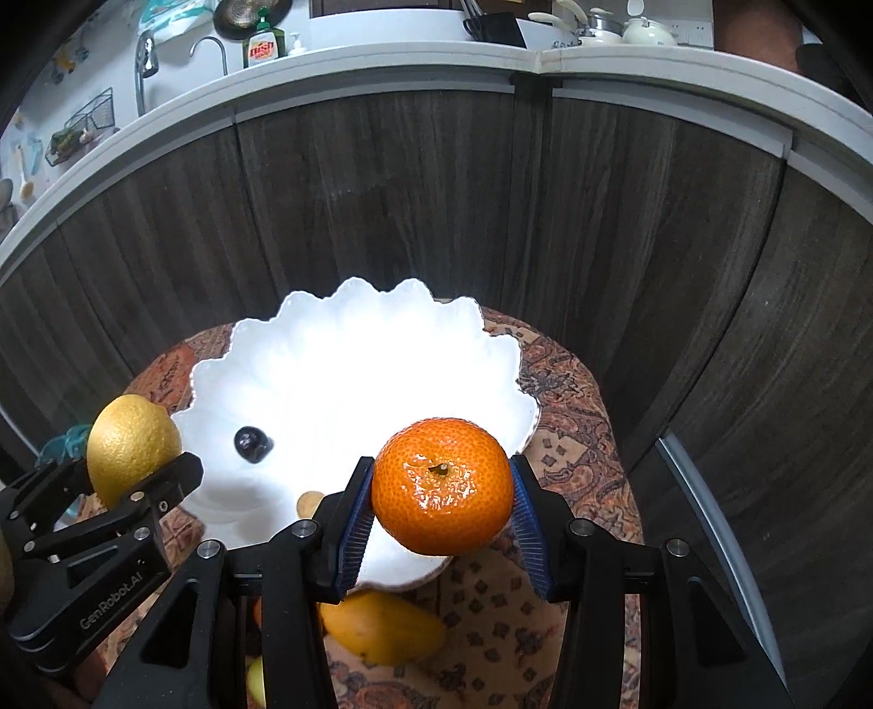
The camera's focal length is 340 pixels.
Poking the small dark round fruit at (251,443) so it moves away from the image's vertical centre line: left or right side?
right
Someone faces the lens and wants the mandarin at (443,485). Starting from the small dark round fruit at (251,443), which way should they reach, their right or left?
left
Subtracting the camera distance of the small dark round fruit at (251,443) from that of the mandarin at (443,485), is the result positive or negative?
negative
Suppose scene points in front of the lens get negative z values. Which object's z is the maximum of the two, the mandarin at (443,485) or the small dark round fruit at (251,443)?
the mandarin
